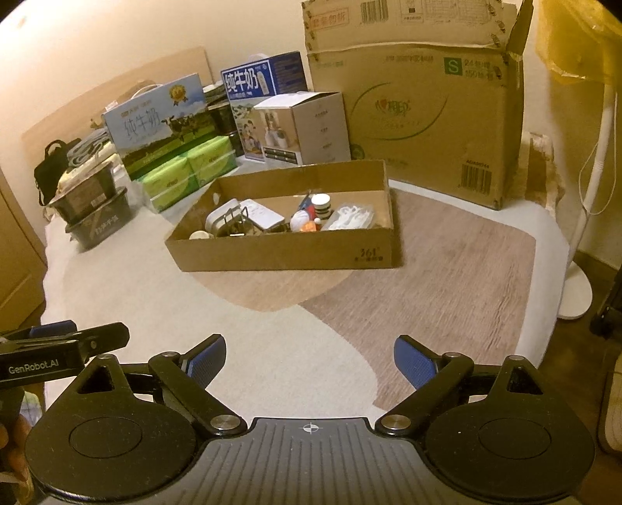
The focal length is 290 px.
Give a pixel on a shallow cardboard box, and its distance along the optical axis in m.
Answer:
(288, 249), 0.381 m

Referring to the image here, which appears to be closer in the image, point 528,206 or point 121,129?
point 528,206

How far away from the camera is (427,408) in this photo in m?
0.062

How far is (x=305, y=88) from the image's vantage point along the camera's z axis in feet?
1.935

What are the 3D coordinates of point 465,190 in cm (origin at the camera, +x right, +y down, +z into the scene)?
(27.5, -13.9, 45.2)

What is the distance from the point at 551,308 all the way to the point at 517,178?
13.80 inches

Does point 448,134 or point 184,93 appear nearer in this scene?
point 448,134

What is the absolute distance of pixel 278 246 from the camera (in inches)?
14.97

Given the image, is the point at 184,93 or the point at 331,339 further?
the point at 184,93

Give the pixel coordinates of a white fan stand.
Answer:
(579, 288)

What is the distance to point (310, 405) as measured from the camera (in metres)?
0.265

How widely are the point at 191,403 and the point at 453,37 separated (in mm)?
500

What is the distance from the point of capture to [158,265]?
0.488 m

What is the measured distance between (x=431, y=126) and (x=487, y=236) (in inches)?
8.11

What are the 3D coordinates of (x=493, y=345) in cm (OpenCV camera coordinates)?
(19.7, 8.2, 26.2)

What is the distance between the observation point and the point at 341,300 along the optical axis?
358 mm

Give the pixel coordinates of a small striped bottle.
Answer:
[321,206]

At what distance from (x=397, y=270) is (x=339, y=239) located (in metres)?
0.091

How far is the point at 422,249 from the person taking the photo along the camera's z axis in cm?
39.6

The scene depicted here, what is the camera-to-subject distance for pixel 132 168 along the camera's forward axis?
610mm
